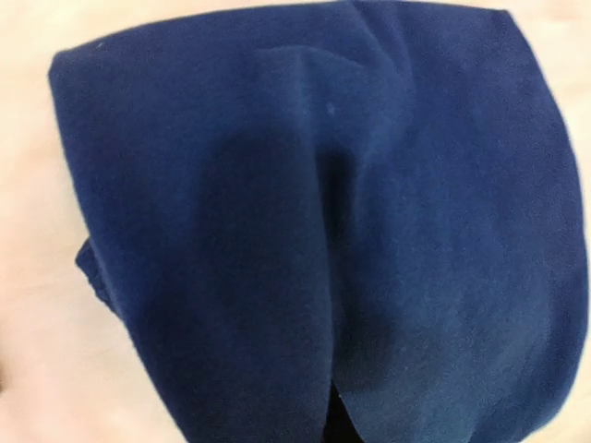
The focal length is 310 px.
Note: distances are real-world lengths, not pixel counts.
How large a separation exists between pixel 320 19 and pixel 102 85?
0.333 feet

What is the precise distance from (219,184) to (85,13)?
0.415ft

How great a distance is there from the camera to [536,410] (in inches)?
5.81

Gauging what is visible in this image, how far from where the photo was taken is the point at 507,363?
13.8 cm

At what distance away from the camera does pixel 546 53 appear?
12.8 cm

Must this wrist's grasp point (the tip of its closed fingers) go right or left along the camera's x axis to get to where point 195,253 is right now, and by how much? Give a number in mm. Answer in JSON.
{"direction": "left", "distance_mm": 37}

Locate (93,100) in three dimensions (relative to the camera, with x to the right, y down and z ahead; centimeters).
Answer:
(-8.8, -5.1, 11.2)

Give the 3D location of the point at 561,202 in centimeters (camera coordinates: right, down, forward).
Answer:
(15.8, -0.8, 13.8)

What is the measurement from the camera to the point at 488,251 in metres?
0.13

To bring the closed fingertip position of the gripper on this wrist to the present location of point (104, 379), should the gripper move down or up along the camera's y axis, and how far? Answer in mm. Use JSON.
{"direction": "down", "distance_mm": 37}

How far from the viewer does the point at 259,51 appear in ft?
0.39

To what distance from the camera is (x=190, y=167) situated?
0.380 ft

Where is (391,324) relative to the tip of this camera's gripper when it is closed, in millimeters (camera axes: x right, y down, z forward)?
(41, -7, 31)

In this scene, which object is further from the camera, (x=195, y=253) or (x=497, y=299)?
(x=497, y=299)

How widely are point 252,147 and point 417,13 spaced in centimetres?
10.9

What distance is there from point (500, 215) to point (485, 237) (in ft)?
0.05

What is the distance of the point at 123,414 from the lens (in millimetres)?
137

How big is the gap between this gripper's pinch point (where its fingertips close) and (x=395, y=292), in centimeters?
5.8

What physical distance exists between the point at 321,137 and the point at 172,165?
6.0cm

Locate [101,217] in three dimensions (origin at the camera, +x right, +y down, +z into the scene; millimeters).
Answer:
(-78, 0, 112)

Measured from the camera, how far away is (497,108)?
133 millimetres

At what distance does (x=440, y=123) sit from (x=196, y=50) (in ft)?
0.37

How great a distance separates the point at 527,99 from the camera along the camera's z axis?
5.22 inches
